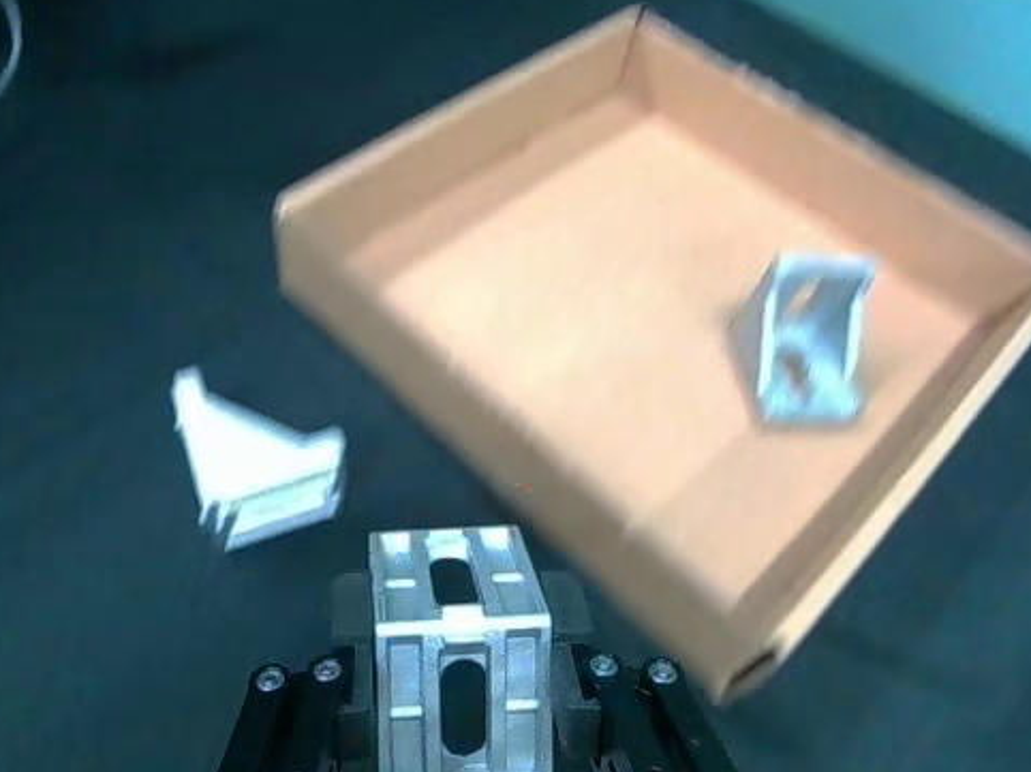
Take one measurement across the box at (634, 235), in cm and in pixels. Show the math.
True span ≈ 20.4 cm
Endpoints: (479, 88), (910, 497)
Span in the image = sqrt((910 - 479)^2 + (497 - 88)^2) = 594 px
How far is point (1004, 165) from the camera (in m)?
0.393
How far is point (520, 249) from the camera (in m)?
0.333
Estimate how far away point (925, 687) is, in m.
0.239
